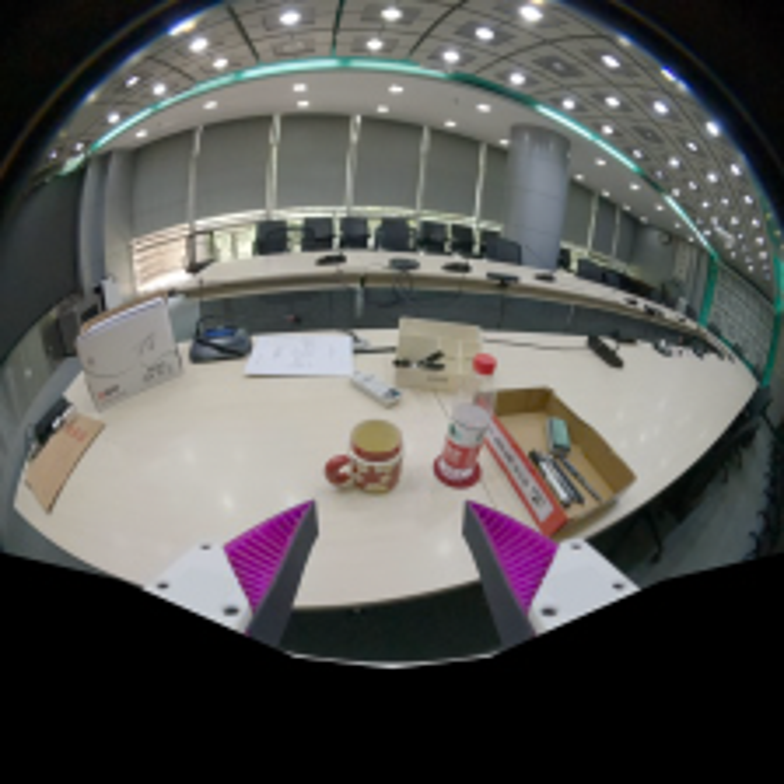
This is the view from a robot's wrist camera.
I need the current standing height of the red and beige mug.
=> 9.6 centimeters
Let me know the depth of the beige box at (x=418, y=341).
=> 77.0 centimeters
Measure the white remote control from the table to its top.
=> 2.6 centimeters
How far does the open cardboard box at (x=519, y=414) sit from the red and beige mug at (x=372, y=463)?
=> 41.9 centimeters
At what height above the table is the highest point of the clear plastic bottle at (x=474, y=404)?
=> 22.9 centimeters
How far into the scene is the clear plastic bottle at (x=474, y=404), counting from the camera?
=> 41.6 centimeters
